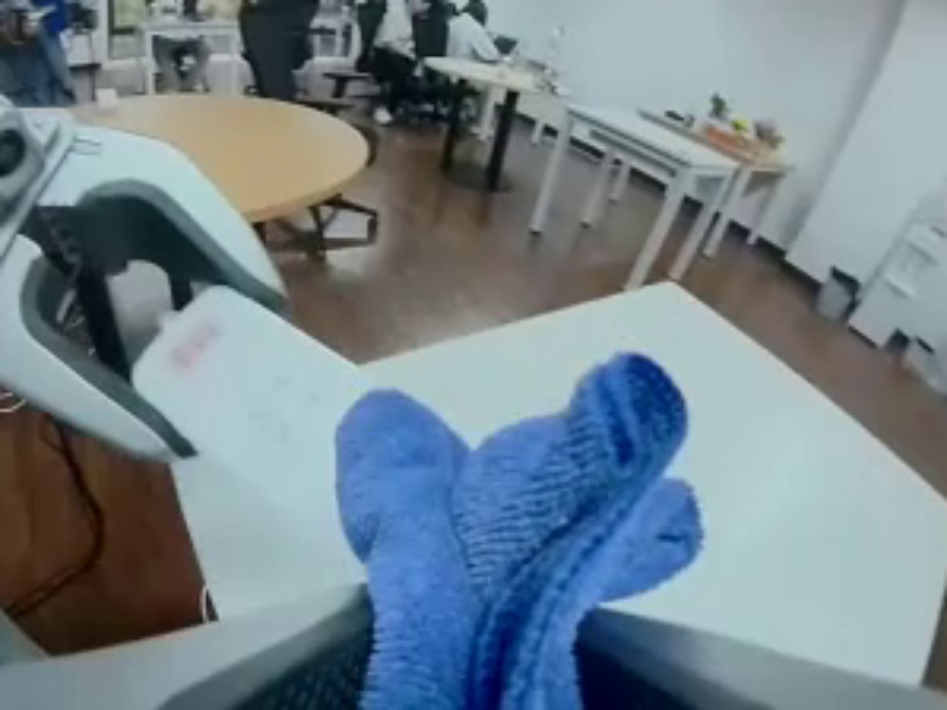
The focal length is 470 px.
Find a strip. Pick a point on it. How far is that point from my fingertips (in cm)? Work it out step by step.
Where the fingertips would meet: pixel (444, 576), depth ≈ 10.7 cm
Strip: pixel (248, 381), depth ≈ 15.8 cm
Forward = object depth - fingertip depth = 15.8 - 10.7 = 5.1 cm
Right of the fingertips ≈ -7.2 cm
Down from the fingertips ≈ -4.3 cm
Total distance = √(forward² + right² + down²) = √(5.1² + (-7.2)² + (-4.3)²) = 9.8 cm
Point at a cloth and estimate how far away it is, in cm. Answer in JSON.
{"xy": [486, 600], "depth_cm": 8.1}
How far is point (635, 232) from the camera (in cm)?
316.6
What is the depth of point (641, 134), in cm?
216.9
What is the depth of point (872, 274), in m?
2.75
